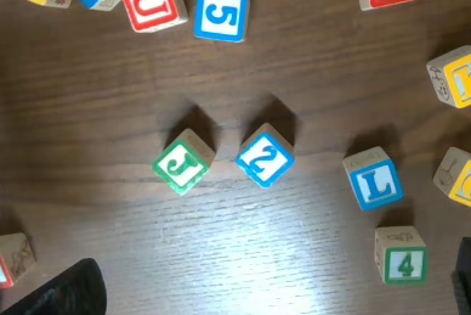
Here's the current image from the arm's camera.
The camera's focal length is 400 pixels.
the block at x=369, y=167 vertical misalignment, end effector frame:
Down 6 centimetres.
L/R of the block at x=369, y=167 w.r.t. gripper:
Right.
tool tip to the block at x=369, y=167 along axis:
16 centimetres.
